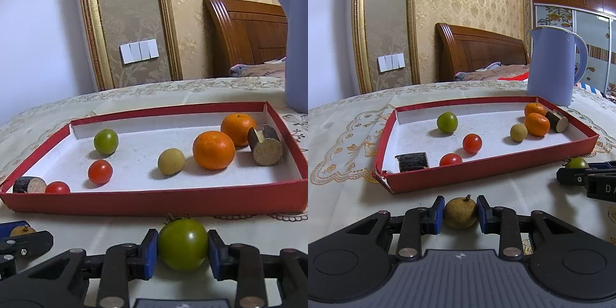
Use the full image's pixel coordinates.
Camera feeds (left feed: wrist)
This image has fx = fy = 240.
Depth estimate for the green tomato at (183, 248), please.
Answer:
roughly 4.9 inches
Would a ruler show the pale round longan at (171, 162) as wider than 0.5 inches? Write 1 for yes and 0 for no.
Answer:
1
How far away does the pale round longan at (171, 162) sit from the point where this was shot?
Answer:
roughly 9.4 inches
